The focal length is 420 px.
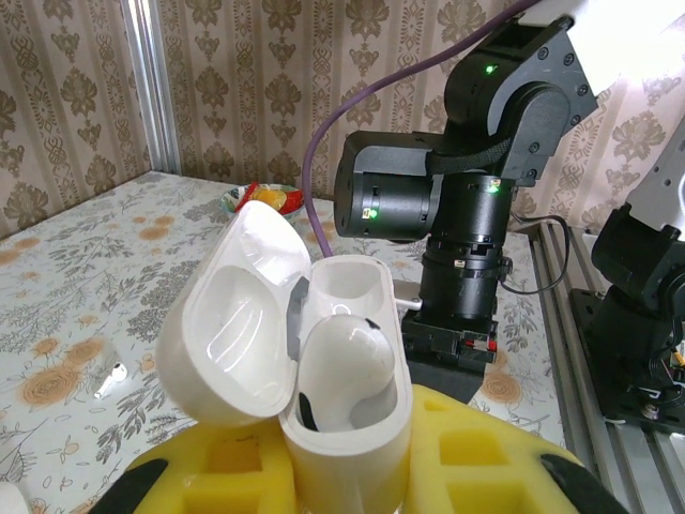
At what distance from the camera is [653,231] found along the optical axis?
13.57 inches

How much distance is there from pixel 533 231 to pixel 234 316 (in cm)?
70.9

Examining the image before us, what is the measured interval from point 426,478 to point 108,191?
2.639 feet

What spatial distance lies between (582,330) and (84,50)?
80.7 cm

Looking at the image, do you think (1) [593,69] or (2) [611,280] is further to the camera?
(2) [611,280]

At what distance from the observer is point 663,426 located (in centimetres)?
35.0

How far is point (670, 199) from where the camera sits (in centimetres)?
33.2

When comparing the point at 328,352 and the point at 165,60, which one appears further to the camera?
the point at 165,60

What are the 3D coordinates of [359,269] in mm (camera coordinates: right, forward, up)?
(3, 98, -3)

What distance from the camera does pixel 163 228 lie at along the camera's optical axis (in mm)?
617

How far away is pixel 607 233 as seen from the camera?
1.267 feet

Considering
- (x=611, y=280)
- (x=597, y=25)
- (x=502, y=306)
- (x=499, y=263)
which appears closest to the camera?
(x=597, y=25)

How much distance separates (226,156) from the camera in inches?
32.39

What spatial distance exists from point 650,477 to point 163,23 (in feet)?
2.964

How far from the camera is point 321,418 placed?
0.210 feet

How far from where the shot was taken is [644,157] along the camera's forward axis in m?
0.616

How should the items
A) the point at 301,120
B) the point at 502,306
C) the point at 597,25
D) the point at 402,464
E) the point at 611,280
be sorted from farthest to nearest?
the point at 301,120 > the point at 502,306 > the point at 611,280 > the point at 597,25 > the point at 402,464

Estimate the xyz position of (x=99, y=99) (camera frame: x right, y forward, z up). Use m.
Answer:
(-0.413, 0.689, 0.265)

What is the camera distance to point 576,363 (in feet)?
1.372

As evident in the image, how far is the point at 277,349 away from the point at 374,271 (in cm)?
3.4

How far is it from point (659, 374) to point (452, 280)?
26.2cm

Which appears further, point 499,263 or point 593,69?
point 499,263

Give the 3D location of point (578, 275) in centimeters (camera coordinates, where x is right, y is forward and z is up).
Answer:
(31.6, 56.4, -2.5)
